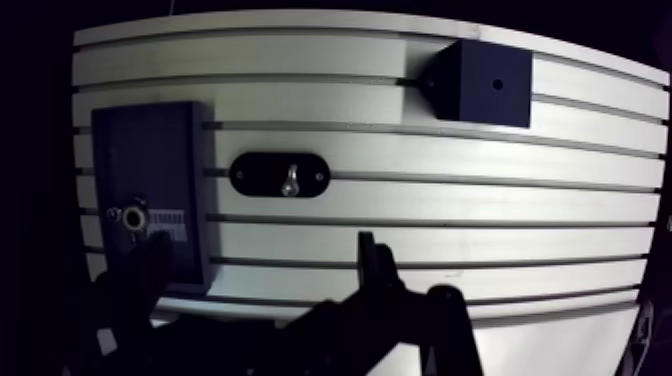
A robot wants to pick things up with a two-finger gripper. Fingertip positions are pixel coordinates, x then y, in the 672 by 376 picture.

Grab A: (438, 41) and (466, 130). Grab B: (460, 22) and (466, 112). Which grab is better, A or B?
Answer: A

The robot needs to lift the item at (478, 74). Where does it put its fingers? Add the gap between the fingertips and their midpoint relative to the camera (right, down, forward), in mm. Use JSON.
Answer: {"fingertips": [[454, 37], [458, 128]], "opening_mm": 90, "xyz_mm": [119, -110, 340]}

